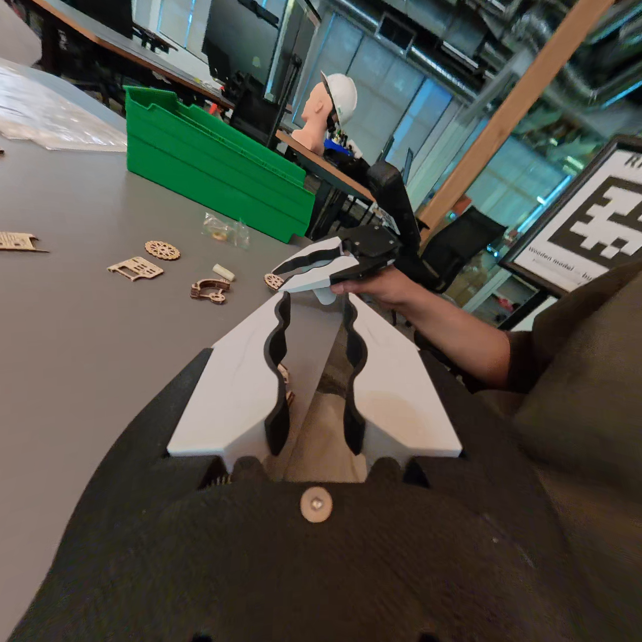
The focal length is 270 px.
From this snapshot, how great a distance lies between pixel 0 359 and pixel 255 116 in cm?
346.4

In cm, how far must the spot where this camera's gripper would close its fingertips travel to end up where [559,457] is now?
22.2

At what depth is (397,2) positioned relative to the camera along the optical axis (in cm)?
380.2

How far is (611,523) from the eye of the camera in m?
0.160

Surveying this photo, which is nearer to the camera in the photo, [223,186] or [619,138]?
[223,186]

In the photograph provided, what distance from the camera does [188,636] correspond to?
3.7 centimetres

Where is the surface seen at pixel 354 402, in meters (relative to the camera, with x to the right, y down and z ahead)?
(0.009, 0.023, 0.075)

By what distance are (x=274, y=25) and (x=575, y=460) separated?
6898 mm

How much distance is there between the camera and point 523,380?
0.372 metres

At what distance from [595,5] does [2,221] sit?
3239 millimetres

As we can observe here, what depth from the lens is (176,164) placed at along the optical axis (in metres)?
0.403

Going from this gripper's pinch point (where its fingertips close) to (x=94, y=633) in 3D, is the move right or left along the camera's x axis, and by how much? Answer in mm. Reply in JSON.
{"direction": "left", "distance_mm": 31}

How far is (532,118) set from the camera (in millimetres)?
4211

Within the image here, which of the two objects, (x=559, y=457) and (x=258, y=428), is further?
(x=559, y=457)

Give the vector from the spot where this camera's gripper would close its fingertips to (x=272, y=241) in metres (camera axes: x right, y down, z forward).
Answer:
(-0.085, -0.125, 0.324)

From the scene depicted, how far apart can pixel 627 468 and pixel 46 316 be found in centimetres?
39.1

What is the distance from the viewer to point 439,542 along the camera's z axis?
45 millimetres

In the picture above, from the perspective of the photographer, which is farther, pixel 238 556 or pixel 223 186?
pixel 223 186

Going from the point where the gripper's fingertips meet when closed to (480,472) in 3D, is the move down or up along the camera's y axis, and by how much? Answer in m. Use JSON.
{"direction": "down", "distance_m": 0.048}

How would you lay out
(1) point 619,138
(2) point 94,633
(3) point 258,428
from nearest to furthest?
(2) point 94,633 → (3) point 258,428 → (1) point 619,138

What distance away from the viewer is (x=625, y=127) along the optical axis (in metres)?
2.819

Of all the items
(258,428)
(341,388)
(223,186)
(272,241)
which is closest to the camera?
(258,428)

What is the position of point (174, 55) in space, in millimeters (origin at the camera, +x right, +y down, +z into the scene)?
(-2565, -4641, 4711)

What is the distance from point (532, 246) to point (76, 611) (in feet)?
2.671

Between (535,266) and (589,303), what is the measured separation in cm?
36.3

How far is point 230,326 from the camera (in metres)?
0.265

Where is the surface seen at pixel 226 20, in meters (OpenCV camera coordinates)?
(-1.644, -5.229, 4.688)
